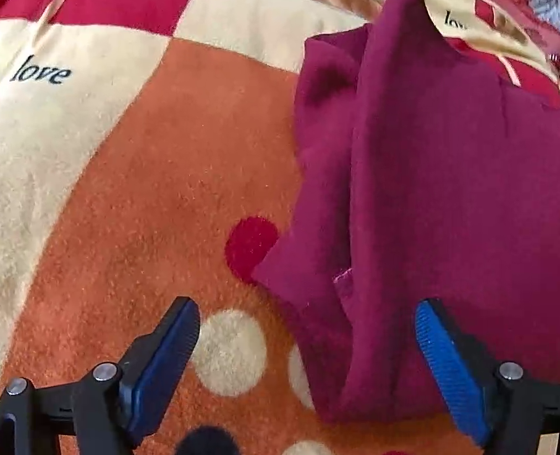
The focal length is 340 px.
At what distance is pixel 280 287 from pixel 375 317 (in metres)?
0.04

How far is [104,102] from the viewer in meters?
0.16

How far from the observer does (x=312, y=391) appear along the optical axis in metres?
0.13

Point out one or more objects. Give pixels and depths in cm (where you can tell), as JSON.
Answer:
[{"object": "maroon garment", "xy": [476, 191]}, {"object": "patterned blanket", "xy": [100, 191], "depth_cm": 14.0}]

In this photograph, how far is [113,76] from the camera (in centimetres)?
17.1

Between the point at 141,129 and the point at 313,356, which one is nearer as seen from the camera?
the point at 313,356

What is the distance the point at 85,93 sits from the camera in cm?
15.9

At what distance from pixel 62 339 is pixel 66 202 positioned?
0.06m

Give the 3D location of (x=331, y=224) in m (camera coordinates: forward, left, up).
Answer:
(0.137, -0.021, 0.001)

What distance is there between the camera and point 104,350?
4.51 inches

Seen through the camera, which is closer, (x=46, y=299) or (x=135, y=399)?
(x=135, y=399)

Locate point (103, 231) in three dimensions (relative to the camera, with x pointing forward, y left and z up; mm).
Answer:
(134, 77, -2)

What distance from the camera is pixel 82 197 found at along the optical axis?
0.444 feet

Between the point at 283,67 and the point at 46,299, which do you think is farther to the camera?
the point at 283,67

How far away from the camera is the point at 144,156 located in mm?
155

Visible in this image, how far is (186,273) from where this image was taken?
0.14 m

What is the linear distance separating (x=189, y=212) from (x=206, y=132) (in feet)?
0.16

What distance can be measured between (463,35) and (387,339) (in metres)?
0.44
